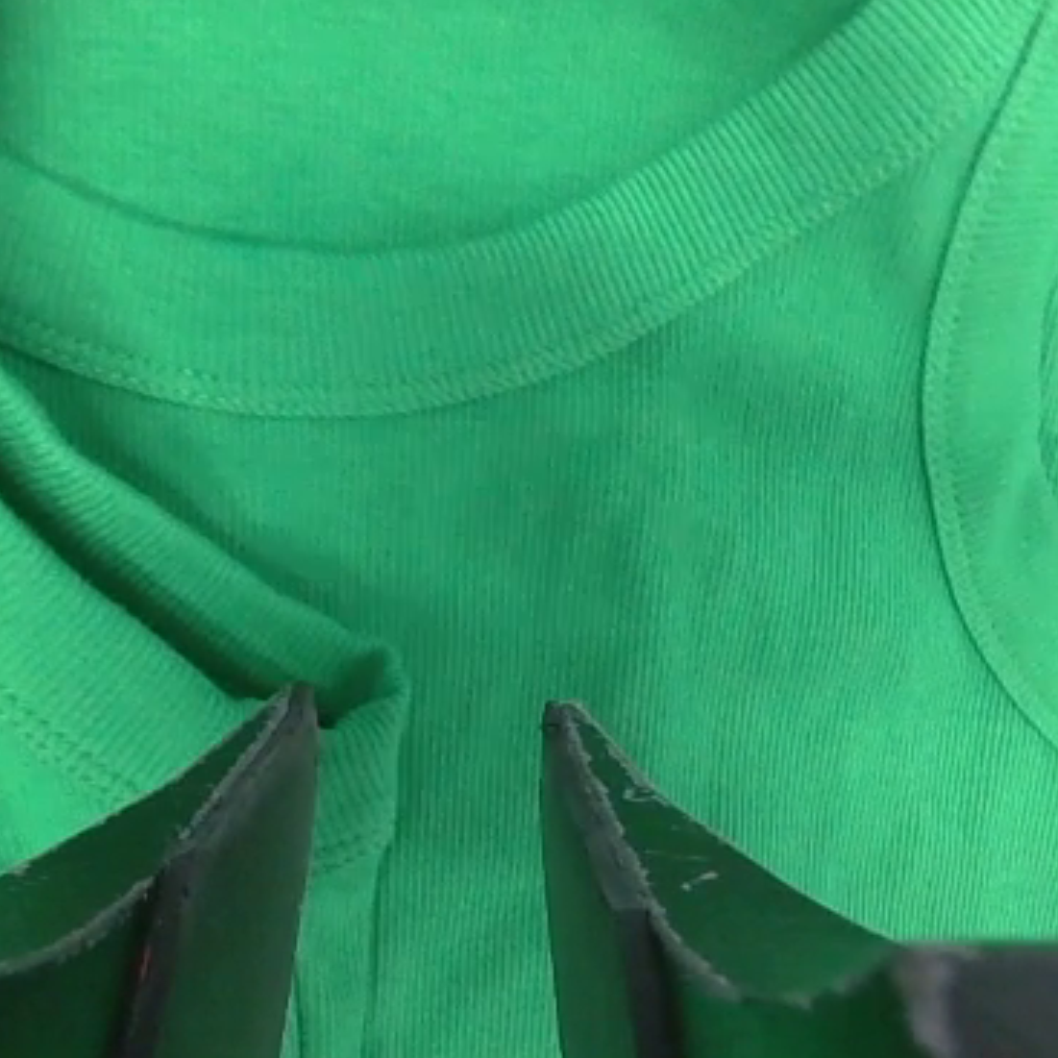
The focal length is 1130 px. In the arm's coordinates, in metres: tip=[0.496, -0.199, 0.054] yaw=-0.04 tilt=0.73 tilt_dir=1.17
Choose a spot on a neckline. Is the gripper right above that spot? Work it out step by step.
Neckline: pixel (82, 281)
Spot straight below the gripper: (382, 670)
Gap right in the image ≈ -0.041 m
Gap up in the image ≈ 0.057 m
Image right, in the arm's axes = (cos(yaw), sin(yaw)) = (cos(-0.04), sin(-0.04)) = (0.999, -0.040)
Image up, in the arm's axes = (-sin(yaw), cos(yaw)) = (0.040, 0.999)
Move = gap right * image right + gap up * image up = -0.041 * (0.999, -0.040) + 0.057 * (0.040, 0.999) = (-0.039, 0.059) m
Target = tip + move = (0.496, -0.199) + (-0.039, 0.059) = (0.457, -0.140) m
Distance to move = sqrt((-0.039)^2 + 0.059^2) = 0.071 m
Lined up (within 0.02 m)? 0.071 >= 0.02, so no
